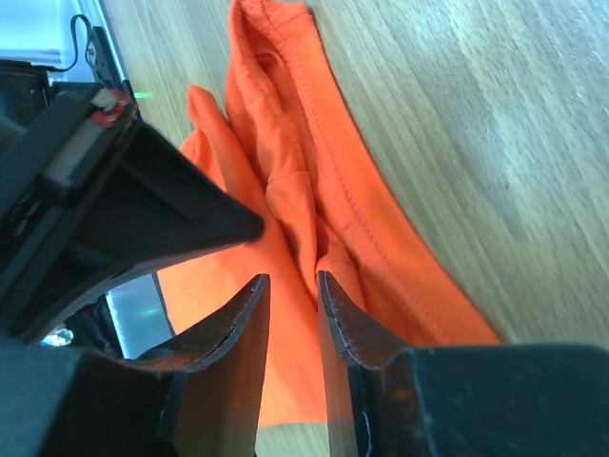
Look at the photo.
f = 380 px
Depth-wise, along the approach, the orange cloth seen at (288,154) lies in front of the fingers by 3 in.
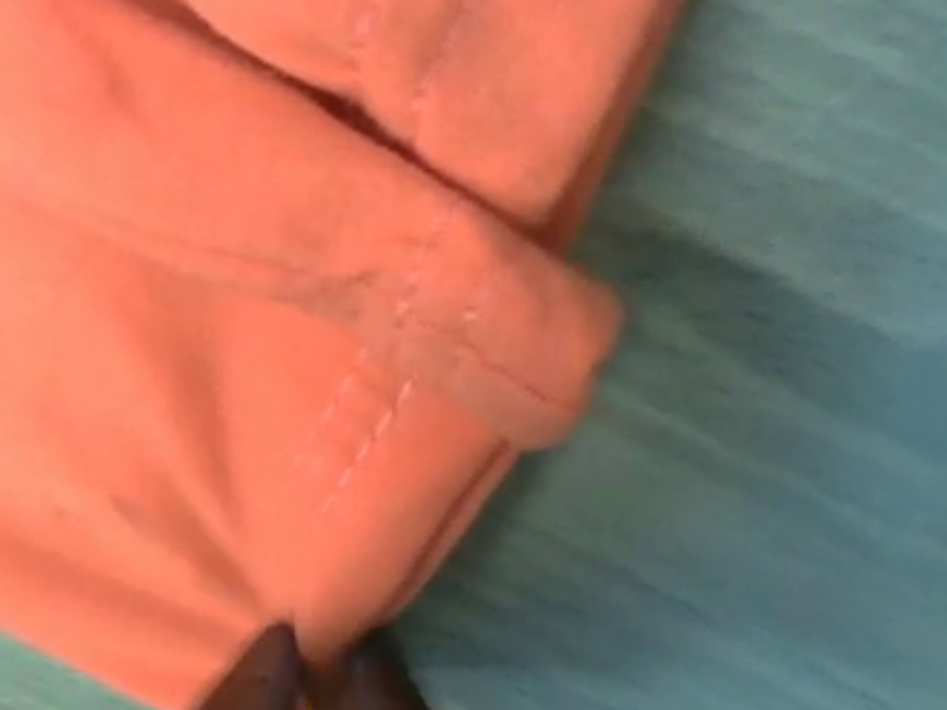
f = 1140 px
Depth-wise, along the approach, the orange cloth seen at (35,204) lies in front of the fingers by 1 in.
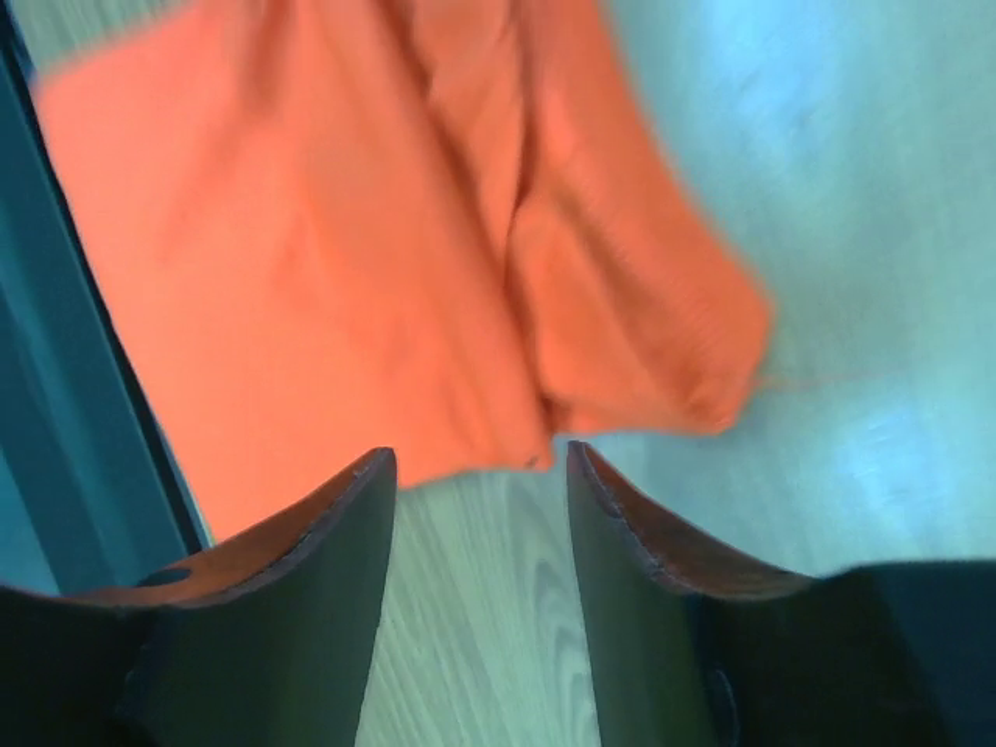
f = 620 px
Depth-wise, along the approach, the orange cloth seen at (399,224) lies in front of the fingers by 4 in.
